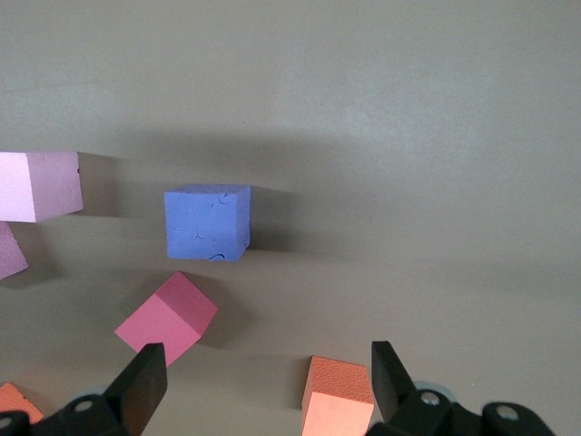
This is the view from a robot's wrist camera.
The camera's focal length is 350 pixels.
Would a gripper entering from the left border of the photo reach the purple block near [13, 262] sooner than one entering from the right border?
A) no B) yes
B) yes

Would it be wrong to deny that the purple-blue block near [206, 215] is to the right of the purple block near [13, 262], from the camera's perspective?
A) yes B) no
A) yes

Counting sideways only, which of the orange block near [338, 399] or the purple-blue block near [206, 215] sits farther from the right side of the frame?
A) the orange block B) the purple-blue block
B) the purple-blue block

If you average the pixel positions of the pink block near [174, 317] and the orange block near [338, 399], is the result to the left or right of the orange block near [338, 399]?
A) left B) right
A) left

